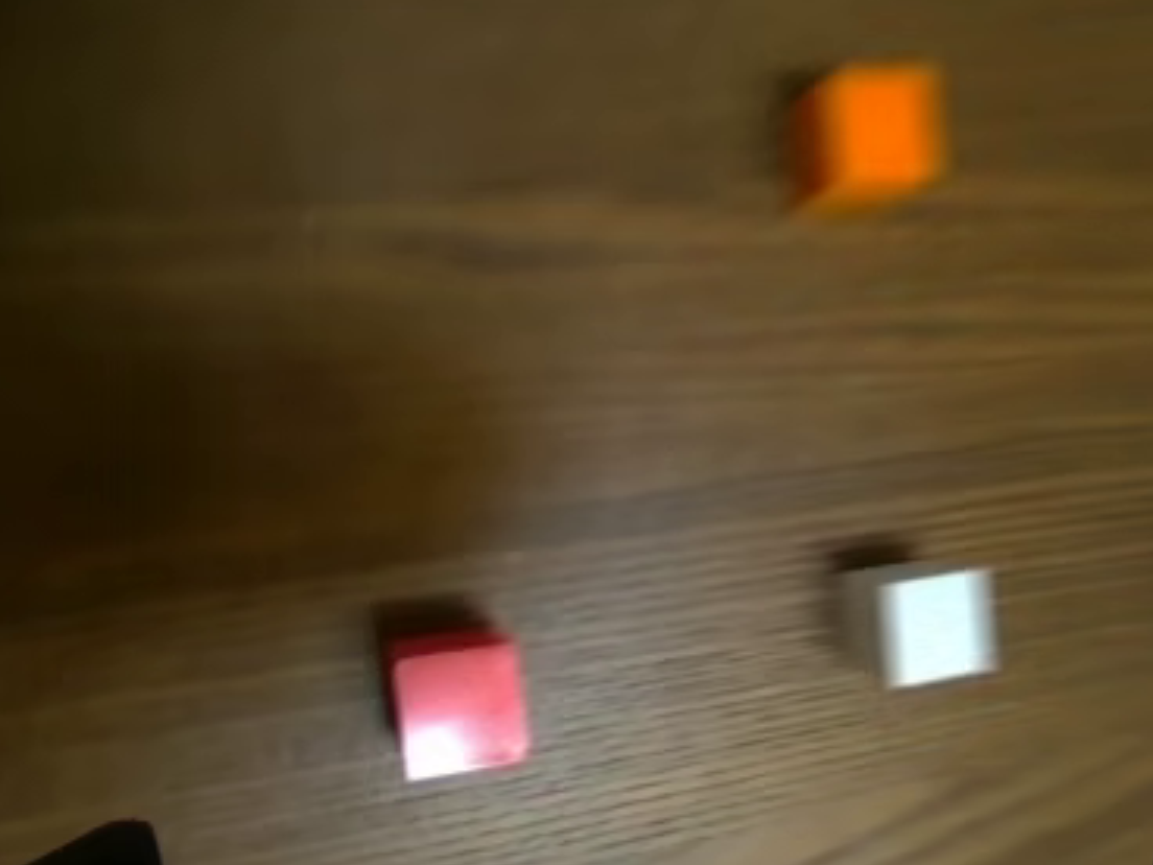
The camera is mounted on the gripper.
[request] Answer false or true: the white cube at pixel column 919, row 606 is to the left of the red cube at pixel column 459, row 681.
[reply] false
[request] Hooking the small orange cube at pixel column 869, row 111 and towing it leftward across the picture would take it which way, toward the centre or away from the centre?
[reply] toward the centre
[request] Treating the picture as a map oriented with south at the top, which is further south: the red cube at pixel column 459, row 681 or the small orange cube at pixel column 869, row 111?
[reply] the small orange cube
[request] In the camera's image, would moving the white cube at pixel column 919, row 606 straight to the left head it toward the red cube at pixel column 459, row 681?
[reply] yes
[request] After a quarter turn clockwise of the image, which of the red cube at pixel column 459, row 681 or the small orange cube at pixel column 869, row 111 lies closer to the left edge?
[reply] the red cube
